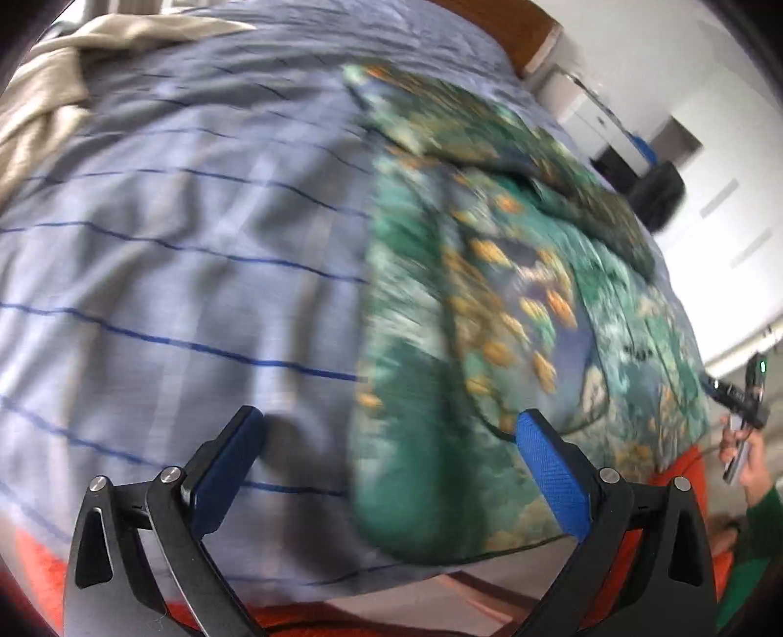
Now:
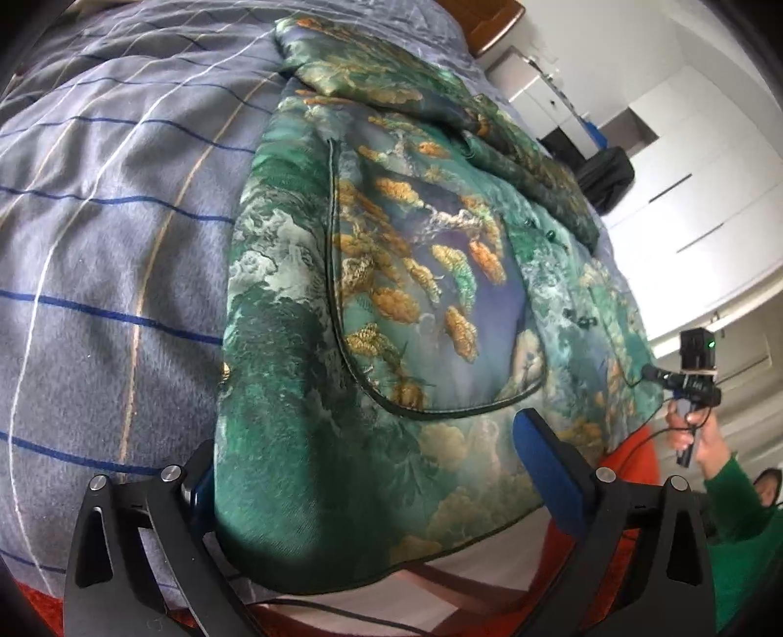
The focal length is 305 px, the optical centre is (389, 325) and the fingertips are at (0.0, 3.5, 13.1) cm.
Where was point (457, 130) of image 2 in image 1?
[526, 178]
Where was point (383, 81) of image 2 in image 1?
[463, 139]
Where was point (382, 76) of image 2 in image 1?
[461, 135]
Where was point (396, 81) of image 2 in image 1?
[472, 136]
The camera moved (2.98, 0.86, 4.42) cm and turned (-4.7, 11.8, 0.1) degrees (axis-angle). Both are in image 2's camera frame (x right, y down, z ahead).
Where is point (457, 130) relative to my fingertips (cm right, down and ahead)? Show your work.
Same point in image 1: (526, 178)
Lens distortion: too large to triangulate
Estimated depth ≈ 23.4 cm
Right of the camera ≈ 6.3 cm
Down from the camera ≈ -17.9 cm
From the fingertips = (right, down, depth) - fingertips = (6.3, -17.9, 23.4) - (0.0, 3.5, 13.1) = (6.3, -21.4, 10.3) cm
Would closing now pinch that exact spot? no
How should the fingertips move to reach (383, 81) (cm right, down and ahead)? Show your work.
Same point in image 1: (463, 139)
Lens distortion: too large to triangulate
Estimated depth ≈ 18.9 cm
Right of the camera ≈ -0.5 cm
Down from the camera ≈ -19.9 cm
From the fingertips = (right, down, depth) - fingertips = (-0.5, -19.9, 18.9) - (0.0, 3.5, 13.1) = (-0.5, -23.4, 5.8) cm
Would closing now pinch that exact spot? no
